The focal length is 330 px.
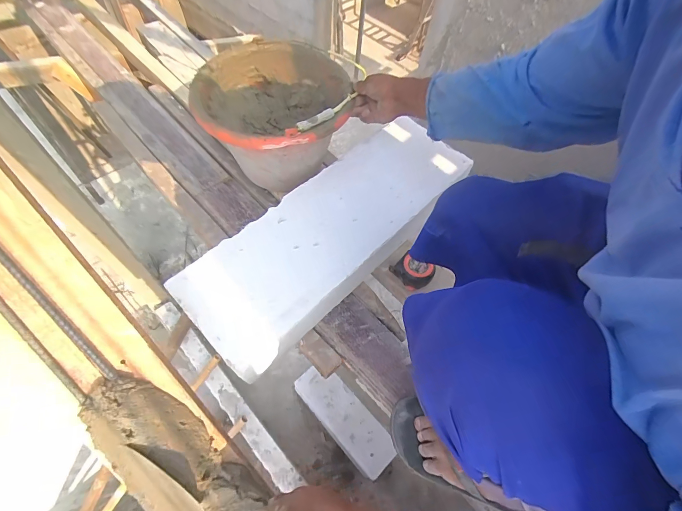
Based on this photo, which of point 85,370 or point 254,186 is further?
point 254,186

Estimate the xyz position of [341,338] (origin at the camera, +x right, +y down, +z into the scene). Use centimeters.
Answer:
(0.1, 14.7, 58.2)

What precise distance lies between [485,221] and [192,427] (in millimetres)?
452

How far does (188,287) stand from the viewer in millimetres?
505

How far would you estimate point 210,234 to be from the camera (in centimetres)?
64.4

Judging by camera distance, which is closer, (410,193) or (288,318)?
(288,318)

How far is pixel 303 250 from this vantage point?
0.550m

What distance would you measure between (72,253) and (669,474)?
0.505 meters

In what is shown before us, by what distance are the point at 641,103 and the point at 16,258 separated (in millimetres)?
567

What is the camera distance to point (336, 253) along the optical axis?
0.555 meters

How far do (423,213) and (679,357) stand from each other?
1.562 feet

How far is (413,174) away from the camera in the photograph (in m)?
0.658

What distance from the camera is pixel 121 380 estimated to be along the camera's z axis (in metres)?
0.368

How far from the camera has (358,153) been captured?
26.09 inches

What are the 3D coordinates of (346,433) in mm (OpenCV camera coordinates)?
(26, 834, 1539)

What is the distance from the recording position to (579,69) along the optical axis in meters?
0.289

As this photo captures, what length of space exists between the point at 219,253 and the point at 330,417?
129.2cm

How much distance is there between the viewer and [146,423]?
35.2 cm

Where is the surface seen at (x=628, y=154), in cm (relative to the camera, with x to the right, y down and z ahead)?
(22.4, -7.8, 25.6)

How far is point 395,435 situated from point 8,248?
531mm

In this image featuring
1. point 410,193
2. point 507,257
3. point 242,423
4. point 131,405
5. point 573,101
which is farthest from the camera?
point 242,423

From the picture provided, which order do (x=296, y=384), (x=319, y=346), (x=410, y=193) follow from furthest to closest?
1. (x=296, y=384)
2. (x=410, y=193)
3. (x=319, y=346)

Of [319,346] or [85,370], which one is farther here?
[319,346]
